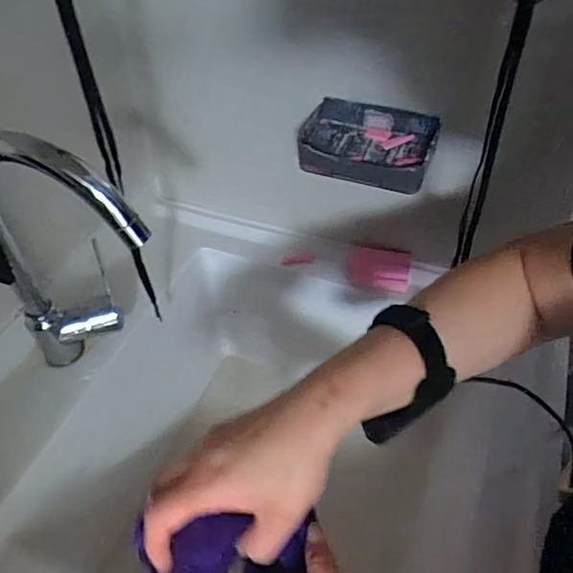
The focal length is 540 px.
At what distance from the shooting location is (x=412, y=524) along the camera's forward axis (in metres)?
0.628

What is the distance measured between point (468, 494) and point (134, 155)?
0.621 m

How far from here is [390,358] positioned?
0.360 metres

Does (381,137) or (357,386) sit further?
(381,137)

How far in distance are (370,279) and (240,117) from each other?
0.264m

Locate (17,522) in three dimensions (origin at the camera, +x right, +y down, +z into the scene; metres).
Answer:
(-0.271, 0.238, 0.540)

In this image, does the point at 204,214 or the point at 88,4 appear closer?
the point at 88,4

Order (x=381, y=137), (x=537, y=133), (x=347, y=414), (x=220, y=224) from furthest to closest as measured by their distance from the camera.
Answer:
(x=220, y=224) > (x=381, y=137) > (x=537, y=133) > (x=347, y=414)

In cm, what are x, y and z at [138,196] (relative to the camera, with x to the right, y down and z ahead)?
(-21.8, -13.2, 78.8)

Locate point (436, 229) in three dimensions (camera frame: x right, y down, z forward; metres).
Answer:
(0.187, -0.071, 0.666)

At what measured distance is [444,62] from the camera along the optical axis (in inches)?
19.27

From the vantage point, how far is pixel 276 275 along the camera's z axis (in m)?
0.737

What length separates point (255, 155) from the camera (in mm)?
703

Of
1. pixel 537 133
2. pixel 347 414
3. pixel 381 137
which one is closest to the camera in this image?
pixel 347 414

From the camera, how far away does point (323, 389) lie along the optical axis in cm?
34.7

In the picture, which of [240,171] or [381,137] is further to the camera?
[240,171]

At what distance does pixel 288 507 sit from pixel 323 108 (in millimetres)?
431

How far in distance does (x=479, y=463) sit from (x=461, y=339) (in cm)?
29.4

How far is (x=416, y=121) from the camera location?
0.569 metres

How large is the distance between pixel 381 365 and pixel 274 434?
0.084 m

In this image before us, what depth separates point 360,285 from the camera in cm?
70.0

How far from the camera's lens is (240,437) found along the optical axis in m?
0.343

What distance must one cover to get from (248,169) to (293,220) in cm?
9.4
